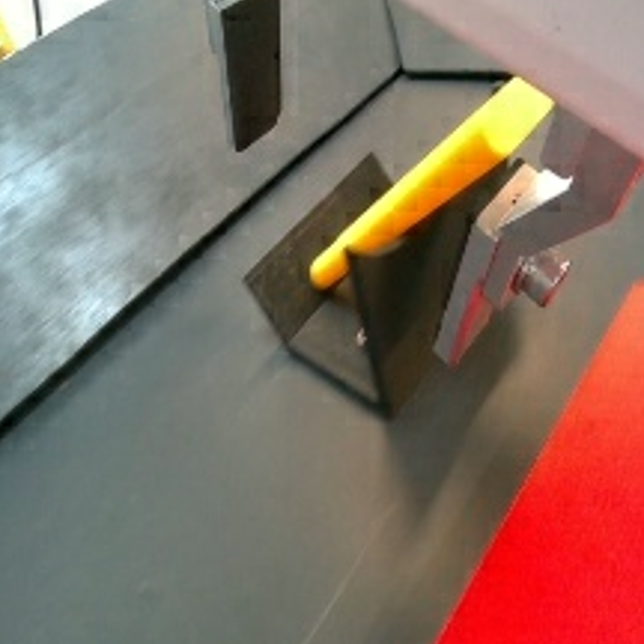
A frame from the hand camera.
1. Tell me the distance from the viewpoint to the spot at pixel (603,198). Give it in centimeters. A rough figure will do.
9 cm.
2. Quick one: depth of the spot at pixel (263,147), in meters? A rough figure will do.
0.43 m.
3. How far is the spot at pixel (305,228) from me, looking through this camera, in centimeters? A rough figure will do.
30 cm.
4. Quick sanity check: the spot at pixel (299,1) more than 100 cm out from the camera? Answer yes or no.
No.
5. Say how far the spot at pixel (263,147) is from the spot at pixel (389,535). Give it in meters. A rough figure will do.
0.31 m.
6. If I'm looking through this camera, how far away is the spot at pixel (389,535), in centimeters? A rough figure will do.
19 cm.
